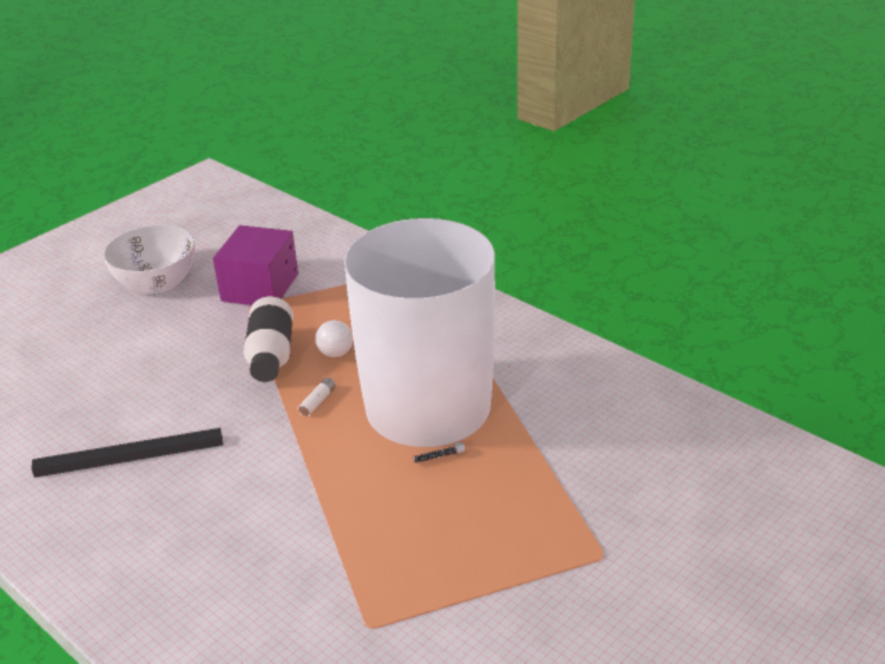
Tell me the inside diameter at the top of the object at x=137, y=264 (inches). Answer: 4 inches
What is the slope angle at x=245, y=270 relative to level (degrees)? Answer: 90°
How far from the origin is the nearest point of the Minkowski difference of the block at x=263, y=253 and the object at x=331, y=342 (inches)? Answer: 4 inches
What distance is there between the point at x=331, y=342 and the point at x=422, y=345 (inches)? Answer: 8 inches
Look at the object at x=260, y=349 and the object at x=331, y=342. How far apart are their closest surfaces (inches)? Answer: 1 inch
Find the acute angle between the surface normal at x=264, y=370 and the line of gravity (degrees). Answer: 90°
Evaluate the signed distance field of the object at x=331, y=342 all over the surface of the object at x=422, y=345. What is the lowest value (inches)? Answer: 2 inches
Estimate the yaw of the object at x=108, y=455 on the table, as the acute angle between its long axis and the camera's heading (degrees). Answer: 79°
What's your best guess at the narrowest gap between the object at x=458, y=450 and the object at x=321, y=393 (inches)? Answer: 5 inches
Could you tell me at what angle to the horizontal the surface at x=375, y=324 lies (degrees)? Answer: 89°
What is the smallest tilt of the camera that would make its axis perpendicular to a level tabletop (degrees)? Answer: 54°
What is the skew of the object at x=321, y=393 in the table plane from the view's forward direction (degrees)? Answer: 29°
